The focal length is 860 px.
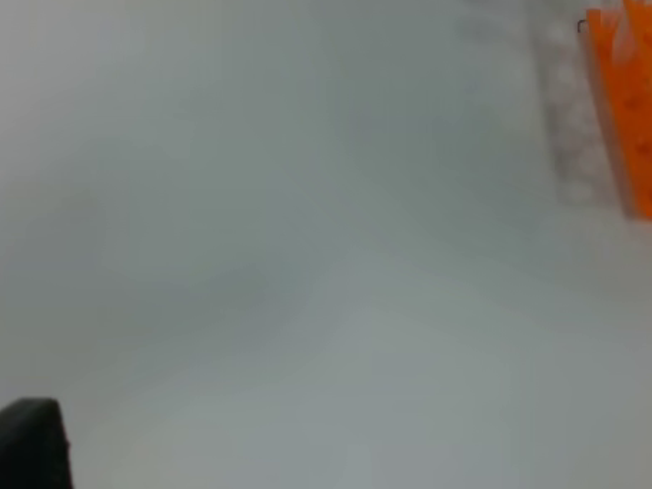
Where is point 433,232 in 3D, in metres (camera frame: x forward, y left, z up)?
(0.467, -0.059, 0.007)

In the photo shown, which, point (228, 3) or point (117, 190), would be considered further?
point (228, 3)

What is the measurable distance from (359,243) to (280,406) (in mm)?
104

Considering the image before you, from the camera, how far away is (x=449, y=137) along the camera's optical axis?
1.683ft

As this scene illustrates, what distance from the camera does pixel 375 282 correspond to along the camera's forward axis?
1.459 feet

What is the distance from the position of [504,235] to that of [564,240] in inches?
1.30

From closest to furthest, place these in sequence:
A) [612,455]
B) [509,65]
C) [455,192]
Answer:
[612,455] < [455,192] < [509,65]

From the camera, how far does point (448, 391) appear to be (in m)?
0.407

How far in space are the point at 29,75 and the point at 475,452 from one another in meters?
0.342

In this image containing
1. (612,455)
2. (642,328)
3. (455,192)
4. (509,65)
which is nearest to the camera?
(612,455)

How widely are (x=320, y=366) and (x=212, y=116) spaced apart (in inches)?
7.12

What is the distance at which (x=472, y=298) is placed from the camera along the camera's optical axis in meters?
0.440

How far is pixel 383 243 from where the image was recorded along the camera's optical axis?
0.461m

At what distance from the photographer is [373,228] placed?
0.467 meters

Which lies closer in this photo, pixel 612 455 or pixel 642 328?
pixel 612 455

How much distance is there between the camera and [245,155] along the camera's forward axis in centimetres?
49.8

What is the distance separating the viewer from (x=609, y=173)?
499 mm

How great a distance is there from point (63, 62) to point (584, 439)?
37.1 cm

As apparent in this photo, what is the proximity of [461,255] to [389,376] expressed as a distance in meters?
0.085

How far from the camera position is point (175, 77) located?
0.536m

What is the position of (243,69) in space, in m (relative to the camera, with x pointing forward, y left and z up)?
(0.544, 0.051, 0.109)

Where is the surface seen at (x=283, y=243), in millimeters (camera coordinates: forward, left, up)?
(459, 22, 0)

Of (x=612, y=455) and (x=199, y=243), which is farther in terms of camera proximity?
(x=199, y=243)
